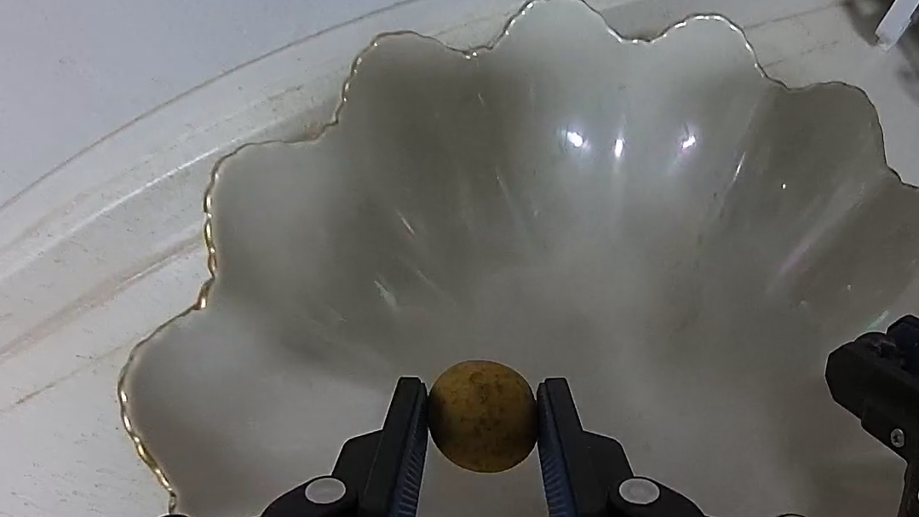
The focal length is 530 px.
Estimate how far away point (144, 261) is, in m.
0.193
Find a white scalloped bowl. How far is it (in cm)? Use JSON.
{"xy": [655, 225], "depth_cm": 19.3}
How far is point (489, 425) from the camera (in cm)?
10.6
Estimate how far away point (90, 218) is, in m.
0.162
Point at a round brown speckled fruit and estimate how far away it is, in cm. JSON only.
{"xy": [485, 425], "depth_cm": 10.7}
